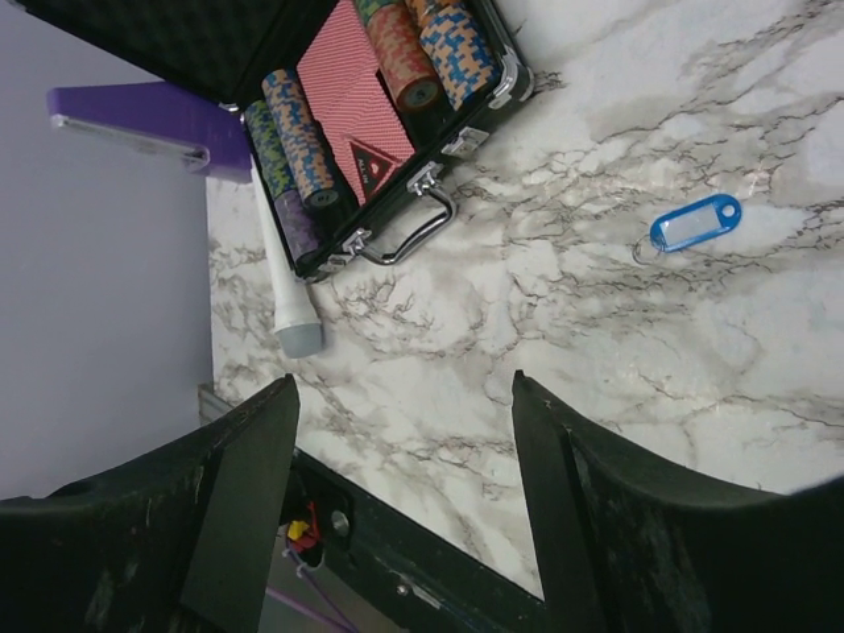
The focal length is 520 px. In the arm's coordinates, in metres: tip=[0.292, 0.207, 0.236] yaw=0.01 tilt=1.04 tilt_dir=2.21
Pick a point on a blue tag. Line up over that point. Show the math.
Blue tag: at (714, 216)
Spot straight below the gripper: (679, 322)
Offset right in the image ≈ 0.018 m
Offset up in the image ≈ 0.060 m
Image right, in the arm's axes = (cos(yaw), sin(yaw)) = (cos(0.01), sin(0.01)) = (1.000, 0.010)
Image up, in the arm's axes = (-sin(yaw), cos(yaw)) = (-0.010, 1.000)
Move = offset right × image right + offset up × image up = 0.018 × (1.000, 0.010) + 0.060 × (-0.010, 1.000) = (0.017, 0.060) m
Target = tip + move = (0.292, 0.207) + (0.017, 0.060) = (0.309, 0.267) m
Distance to move = √(0.017² + 0.060²) = 0.062 m
Lined up to begin with (within 0.02 m)? 0.062 ≥ 0.02, so no
